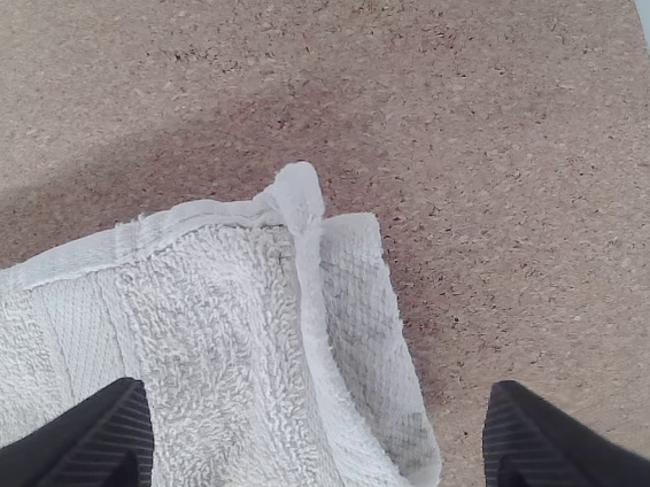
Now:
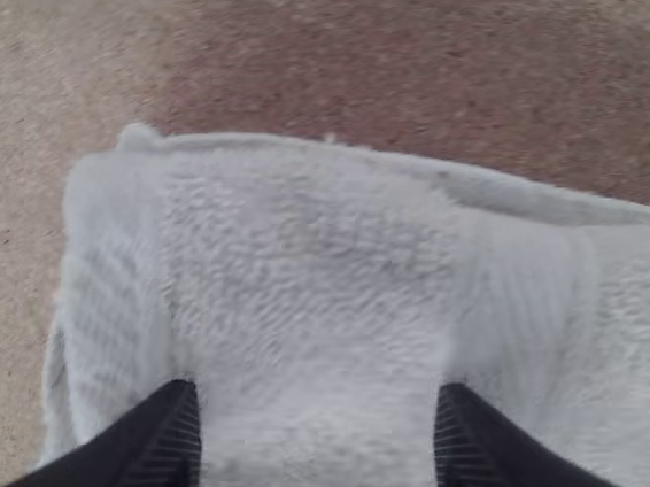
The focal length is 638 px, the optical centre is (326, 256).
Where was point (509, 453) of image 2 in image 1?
on the gripper
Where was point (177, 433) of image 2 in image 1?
on the gripper
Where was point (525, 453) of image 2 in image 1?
on the gripper
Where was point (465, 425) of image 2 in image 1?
on the gripper
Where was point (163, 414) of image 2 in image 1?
on the gripper
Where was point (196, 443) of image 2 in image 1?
on the gripper
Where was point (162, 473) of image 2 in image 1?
on the gripper
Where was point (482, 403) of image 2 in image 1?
on the gripper
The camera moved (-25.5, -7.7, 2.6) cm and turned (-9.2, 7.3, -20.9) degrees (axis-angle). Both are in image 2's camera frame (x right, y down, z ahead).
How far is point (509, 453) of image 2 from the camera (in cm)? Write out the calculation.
Same point in image 1: it moves with the camera, so can't triangulate
Depth ≈ 6.5 cm
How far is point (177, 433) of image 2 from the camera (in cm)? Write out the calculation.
Same point in image 1: it moves with the camera, so can't triangulate
Depth ≈ 8.6 cm
